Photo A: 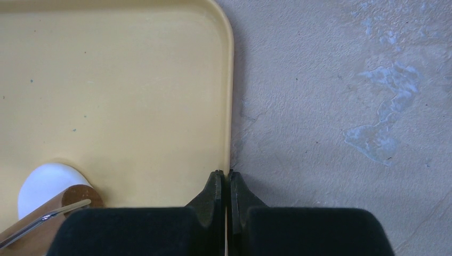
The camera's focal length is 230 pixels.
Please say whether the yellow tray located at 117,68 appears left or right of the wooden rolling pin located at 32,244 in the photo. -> right
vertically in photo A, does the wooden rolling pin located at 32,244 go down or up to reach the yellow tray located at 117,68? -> up
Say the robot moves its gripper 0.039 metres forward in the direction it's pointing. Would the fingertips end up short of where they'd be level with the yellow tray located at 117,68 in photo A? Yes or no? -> yes
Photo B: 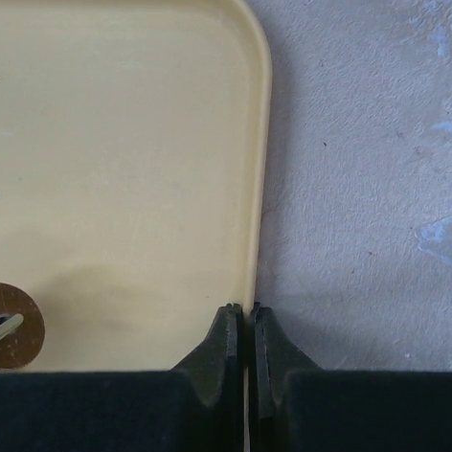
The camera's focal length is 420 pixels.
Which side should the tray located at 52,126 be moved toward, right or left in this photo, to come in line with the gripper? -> right
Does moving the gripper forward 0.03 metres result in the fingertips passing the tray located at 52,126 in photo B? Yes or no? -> no
